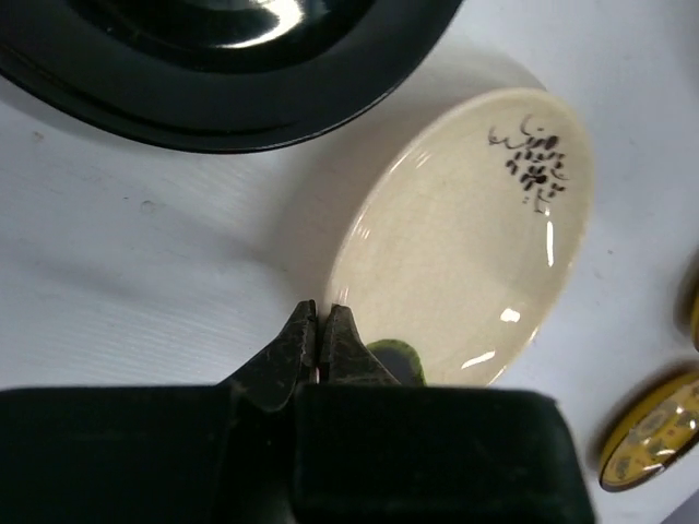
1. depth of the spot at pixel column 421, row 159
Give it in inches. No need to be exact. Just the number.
6
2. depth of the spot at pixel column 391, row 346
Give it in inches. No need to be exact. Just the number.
8
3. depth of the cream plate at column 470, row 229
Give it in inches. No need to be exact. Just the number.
7
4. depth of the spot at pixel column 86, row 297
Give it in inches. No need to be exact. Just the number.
6
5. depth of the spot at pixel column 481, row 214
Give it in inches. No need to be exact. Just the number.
7
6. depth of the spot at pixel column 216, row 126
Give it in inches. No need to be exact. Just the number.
5
